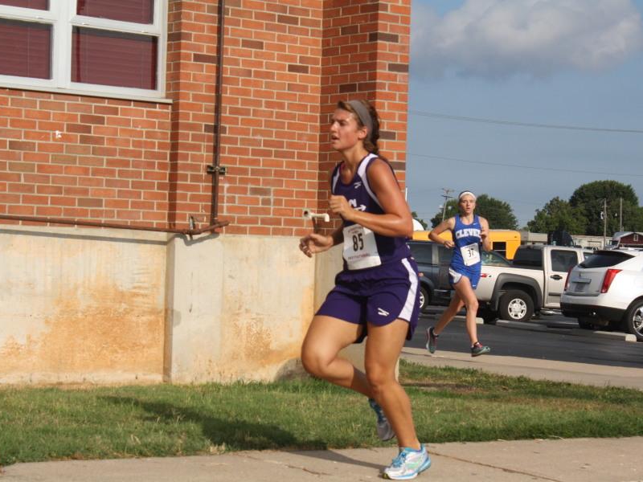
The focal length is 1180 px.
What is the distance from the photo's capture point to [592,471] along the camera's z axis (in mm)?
6592

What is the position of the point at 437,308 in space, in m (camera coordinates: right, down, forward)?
(2.89, 1.69, 29.26)

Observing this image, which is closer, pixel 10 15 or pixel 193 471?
pixel 193 471

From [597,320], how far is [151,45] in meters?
14.2

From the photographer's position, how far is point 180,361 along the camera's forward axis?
9.71m

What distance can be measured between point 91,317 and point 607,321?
14597mm

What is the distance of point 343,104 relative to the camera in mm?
6227

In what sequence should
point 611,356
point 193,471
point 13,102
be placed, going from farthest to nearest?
1. point 611,356
2. point 13,102
3. point 193,471

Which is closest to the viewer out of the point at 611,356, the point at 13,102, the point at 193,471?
the point at 193,471

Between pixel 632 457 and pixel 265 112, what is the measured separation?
4668 mm

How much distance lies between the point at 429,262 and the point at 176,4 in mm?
17290

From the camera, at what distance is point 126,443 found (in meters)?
6.60

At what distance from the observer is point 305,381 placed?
10117mm

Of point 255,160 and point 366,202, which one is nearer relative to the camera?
point 366,202

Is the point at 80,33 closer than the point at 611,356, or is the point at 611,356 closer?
the point at 80,33

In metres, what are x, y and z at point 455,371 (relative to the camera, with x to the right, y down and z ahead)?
(1.35, 1.32, 11.87)

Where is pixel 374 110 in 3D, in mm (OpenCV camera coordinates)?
(284, -705, 6349)

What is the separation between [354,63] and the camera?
1044 cm

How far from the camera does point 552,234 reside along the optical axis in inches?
1703

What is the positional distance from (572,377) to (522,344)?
6.12 m

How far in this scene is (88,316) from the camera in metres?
9.45

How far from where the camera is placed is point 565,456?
7.04 m

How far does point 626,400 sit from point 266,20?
14.7 ft
